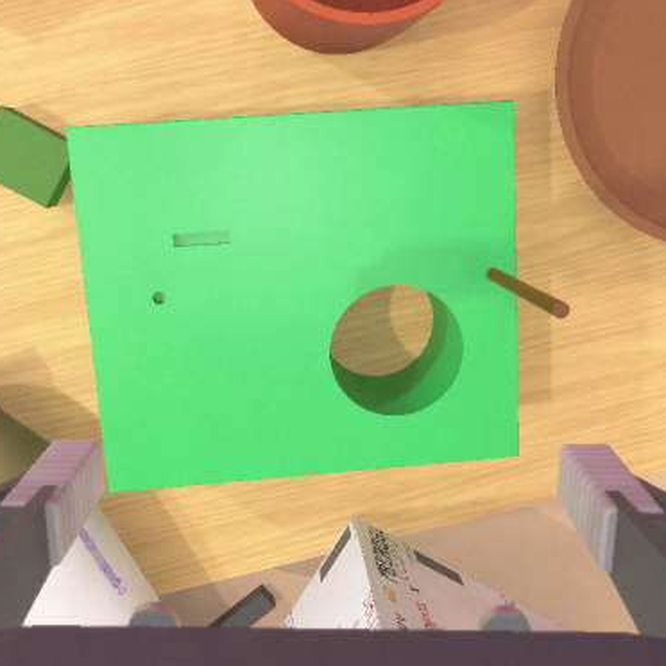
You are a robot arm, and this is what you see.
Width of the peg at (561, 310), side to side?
0.4 cm.

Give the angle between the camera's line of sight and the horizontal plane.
75°.

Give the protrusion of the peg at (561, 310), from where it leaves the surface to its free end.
5.8 cm.

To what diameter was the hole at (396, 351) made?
4.6 cm.

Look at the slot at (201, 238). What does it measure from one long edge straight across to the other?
0.4 cm.

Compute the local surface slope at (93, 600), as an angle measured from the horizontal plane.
37°.

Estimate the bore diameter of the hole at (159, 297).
0.4 cm.

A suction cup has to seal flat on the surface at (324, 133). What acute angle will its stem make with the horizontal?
90°.

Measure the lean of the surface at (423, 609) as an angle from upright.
0°.

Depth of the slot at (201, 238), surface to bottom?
0.3 cm.

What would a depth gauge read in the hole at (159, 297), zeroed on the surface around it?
0.4 cm.

